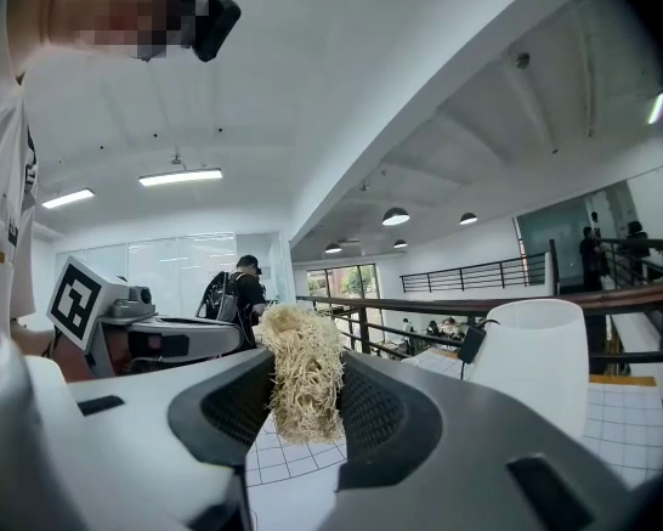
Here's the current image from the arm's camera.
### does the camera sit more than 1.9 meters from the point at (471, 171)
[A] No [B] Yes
B

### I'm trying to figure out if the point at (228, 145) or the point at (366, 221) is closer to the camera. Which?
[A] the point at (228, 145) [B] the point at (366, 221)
A

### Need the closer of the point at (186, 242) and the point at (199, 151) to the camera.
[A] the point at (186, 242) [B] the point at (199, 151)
B

